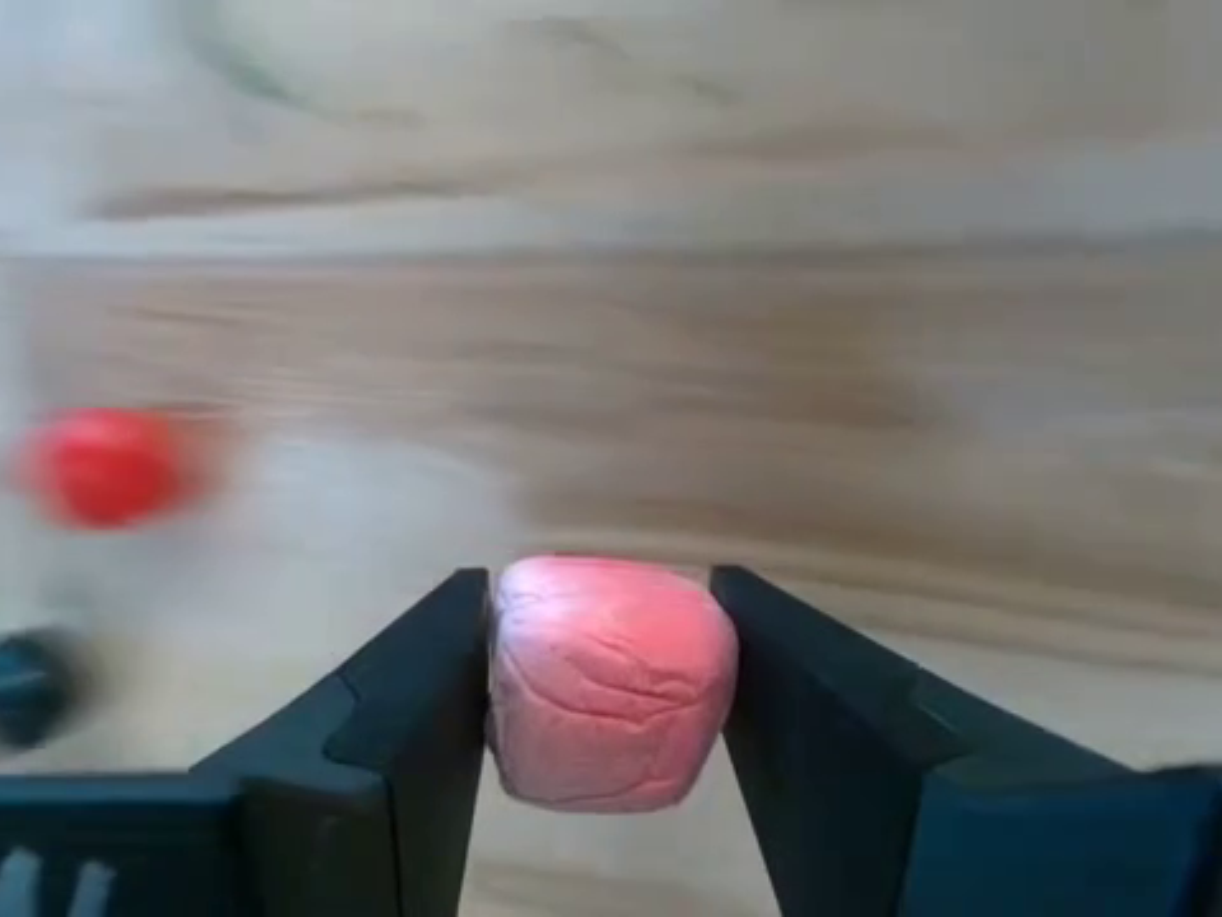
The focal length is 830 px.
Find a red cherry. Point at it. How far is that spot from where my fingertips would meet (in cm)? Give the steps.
Where the fingertips would meet: at (605, 603), depth ≈ 10.9 cm
Red cherry: at (103, 469), depth ≈ 15.3 cm
Forward = object depth − fingertip depth = 15.3 − 10.9 = 4.4 cm
Right of the fingertips ≈ -8.9 cm
Down from the fingertips ≈ -1.7 cm
Distance = √(forward² + right² + down²) = √(4.4² + (-8.9)² + (-1.7)²) = 10.1 cm
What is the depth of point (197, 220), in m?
0.162
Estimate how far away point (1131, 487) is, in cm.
11.8
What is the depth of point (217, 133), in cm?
15.9
